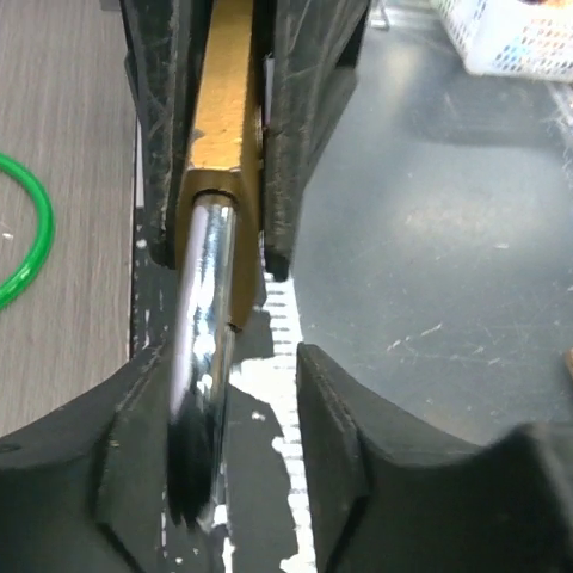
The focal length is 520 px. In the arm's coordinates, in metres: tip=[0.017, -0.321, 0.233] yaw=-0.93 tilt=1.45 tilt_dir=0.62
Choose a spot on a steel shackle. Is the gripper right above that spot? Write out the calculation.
Steel shackle: at (199, 297)
Where the gripper would land: (231, 351)
Error right in the image ~ -0.013 m
Error up in the image ~ -0.021 m, ignoring height (the point only appears above the landing spot because of the viewpoint)
Image right, in the arm's axes = (cos(yaw), sin(yaw)) = (cos(-0.93), sin(-0.93)) = (0.598, -0.802)
Image up, in the arm's axes = (-sin(yaw), cos(yaw)) = (0.802, 0.598)
Move = error right * image right + error up * image up = -0.013 * (0.598, -0.802) + (-0.021) * (0.802, 0.598) = (-0.025, -0.002) m
New position = tip + move = (0.017, -0.321) + (-0.025, -0.002) = (-0.008, -0.323) m
Distance to move = sqrt((-0.025)**2 + (-0.002)**2) = 0.025 m
Lined up (within 0.02 m)? 0.025 >= 0.02, so no
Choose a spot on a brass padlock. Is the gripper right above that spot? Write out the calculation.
Brass padlock: at (223, 119)
Where the gripper would land: (231, 351)
Error right in the image ~ -0.012 m
Error up in the image ~ 0.008 m
Image right, in the arm's axes = (cos(yaw), sin(yaw)) = (cos(-0.93), sin(-0.93)) = (0.598, -0.802)
Image up, in the arm's axes = (-sin(yaw), cos(yaw)) = (0.802, 0.598)
Move = error right * image right + error up * image up = -0.012 * (0.598, -0.802) + 0.008 * (0.802, 0.598) = (-0.001, 0.014) m
New position = tip + move = (0.017, -0.321) + (-0.001, 0.014) = (0.016, -0.307) m
Distance to move = sqrt((-0.001)**2 + 0.014**2) = 0.014 m
Lined up (within 0.02 m)? 0.014 < 0.02, so yes
